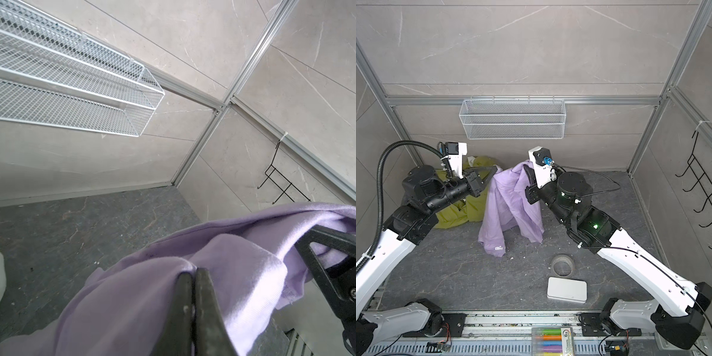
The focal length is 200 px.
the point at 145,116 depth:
50 cm
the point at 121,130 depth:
49 cm
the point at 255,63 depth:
74 cm
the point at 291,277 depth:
16 cm
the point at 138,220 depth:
72 cm
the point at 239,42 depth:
66 cm
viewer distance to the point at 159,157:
84 cm
